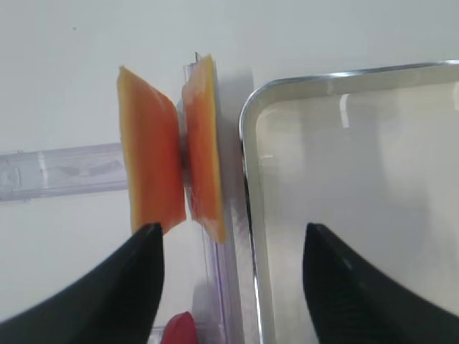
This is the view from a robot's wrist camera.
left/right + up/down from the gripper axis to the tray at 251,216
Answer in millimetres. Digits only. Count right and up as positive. 15, -60
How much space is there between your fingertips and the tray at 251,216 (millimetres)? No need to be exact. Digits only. 131
